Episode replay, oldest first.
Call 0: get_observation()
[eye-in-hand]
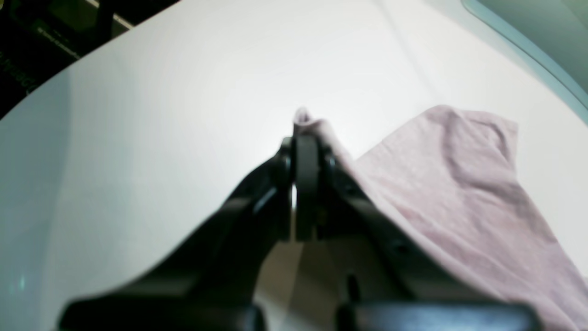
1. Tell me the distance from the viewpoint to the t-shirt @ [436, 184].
28.8 centimetres
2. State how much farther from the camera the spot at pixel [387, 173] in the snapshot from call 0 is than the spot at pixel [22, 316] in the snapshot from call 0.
11.8 centimetres
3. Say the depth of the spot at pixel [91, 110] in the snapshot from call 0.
22.8 centimetres
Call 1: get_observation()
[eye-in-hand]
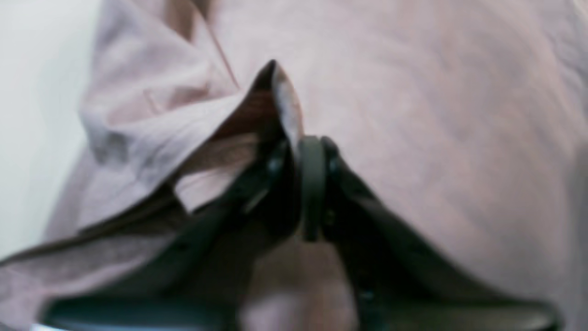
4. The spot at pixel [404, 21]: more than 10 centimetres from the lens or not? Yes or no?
yes
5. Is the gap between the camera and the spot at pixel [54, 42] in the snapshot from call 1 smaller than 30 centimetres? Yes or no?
yes
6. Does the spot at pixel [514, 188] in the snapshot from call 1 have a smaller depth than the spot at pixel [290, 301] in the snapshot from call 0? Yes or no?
yes
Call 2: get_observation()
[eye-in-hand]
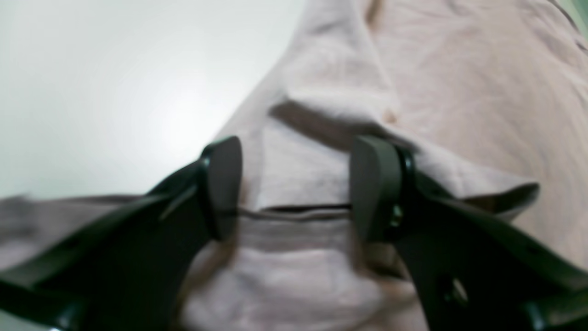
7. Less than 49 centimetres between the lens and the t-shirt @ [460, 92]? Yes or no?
yes
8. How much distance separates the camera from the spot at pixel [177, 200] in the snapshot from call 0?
21.3 centimetres
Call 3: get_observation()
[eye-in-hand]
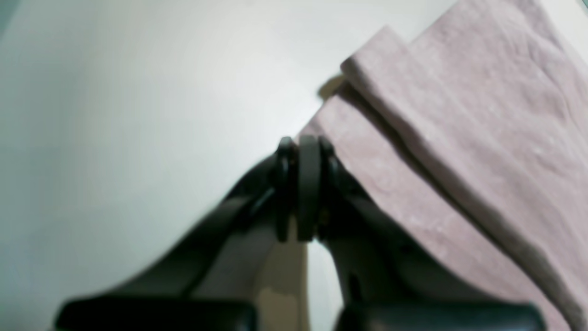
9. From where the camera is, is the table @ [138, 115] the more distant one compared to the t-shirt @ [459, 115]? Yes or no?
no
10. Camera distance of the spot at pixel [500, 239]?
15.0 centimetres
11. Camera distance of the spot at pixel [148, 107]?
11.8 centimetres
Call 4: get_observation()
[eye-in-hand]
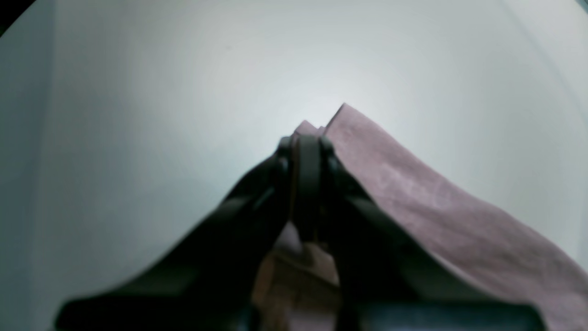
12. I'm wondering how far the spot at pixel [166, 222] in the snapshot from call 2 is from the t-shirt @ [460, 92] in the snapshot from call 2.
24.2 centimetres
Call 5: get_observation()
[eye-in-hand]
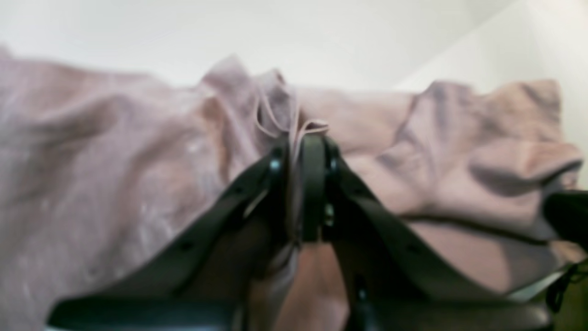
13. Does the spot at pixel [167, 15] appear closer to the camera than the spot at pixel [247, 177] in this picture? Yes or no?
no
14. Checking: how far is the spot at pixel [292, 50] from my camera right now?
21.2 centimetres
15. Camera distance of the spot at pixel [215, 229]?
6.7 centimetres
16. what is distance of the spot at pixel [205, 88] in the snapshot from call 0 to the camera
26.6 centimetres
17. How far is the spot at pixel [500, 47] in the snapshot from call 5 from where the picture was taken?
30.9 centimetres
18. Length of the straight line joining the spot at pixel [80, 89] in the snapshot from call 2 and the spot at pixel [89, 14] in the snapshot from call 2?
5.5 centimetres
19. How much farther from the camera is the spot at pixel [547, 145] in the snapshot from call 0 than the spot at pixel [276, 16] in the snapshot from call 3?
22.1 centimetres
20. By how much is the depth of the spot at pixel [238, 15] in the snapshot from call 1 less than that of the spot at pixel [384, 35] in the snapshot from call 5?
4.5 centimetres
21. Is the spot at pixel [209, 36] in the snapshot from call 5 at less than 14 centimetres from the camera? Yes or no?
no
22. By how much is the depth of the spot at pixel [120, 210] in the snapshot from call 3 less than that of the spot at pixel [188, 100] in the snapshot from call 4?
7.1 centimetres
